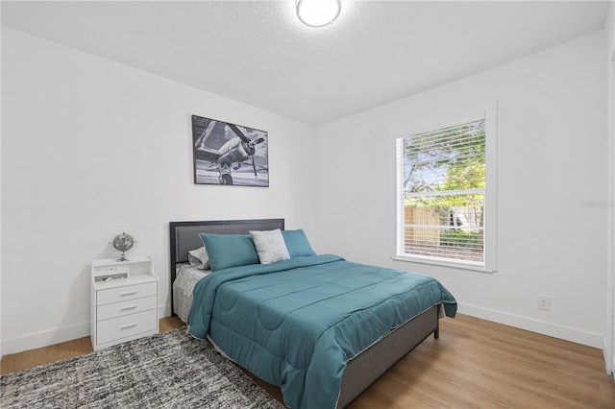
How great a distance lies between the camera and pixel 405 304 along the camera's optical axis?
2045mm

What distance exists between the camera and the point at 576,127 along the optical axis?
2.48 m

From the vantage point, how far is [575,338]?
246cm

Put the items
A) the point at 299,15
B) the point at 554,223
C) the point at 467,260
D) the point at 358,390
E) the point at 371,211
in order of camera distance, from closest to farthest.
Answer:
the point at 358,390 → the point at 299,15 → the point at 554,223 → the point at 467,260 → the point at 371,211

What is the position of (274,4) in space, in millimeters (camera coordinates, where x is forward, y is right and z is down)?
(2020, -236, -1426)

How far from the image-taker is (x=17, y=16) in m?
2.16

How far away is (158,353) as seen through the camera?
7.37ft

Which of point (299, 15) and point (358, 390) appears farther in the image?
point (299, 15)

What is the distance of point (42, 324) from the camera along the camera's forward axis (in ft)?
7.88

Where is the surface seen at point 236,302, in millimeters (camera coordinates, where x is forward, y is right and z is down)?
(2051, -510, 712)

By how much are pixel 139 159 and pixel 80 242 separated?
95 centimetres

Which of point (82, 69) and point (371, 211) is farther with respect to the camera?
point (371, 211)

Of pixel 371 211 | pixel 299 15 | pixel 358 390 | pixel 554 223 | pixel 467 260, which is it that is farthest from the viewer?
pixel 371 211

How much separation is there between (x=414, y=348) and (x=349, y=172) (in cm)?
265

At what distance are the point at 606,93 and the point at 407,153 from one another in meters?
1.83

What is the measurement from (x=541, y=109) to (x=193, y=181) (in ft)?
12.0

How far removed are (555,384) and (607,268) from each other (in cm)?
101

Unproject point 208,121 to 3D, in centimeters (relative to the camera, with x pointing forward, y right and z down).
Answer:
(346, -121, -101)

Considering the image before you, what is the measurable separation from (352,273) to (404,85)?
7.47ft

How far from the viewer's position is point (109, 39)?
244cm

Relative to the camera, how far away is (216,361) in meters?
2.14

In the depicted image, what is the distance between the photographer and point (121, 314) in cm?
243
